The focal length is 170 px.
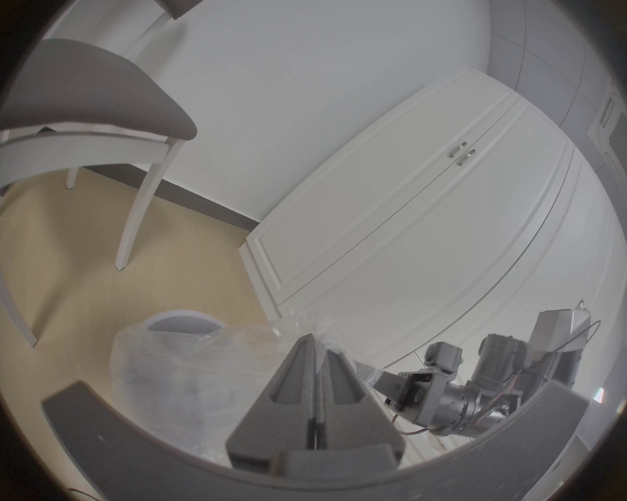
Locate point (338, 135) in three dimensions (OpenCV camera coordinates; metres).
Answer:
(0.140, -0.658, 0.858)

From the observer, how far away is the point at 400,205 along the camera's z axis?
553mm

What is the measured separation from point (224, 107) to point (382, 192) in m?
0.69

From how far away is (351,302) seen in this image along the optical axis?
1.868 feet

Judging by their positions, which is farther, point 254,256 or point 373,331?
point 254,256

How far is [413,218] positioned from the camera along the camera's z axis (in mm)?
526

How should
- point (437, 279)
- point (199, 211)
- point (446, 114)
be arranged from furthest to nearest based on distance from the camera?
point (199, 211) > point (446, 114) > point (437, 279)

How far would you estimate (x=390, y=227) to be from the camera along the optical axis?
0.56m

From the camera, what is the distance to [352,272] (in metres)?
0.59

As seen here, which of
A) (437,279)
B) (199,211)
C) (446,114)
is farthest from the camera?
(199,211)

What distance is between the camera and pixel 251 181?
0.84m

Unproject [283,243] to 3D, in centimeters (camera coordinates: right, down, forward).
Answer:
(-13.2, -3.1, 74.5)

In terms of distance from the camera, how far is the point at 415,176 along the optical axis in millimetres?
544

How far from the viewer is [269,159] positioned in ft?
2.60

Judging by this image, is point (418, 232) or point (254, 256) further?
point (254, 256)

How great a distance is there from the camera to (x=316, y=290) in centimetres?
63.3

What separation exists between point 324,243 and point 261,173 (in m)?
0.52

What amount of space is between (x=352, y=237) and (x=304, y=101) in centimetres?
65.0

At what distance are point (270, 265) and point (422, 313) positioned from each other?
625 mm

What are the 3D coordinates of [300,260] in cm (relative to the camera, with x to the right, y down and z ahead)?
(-5.1, 4.1, 68.7)

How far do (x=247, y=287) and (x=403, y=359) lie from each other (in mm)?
689

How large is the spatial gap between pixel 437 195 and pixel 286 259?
632 mm
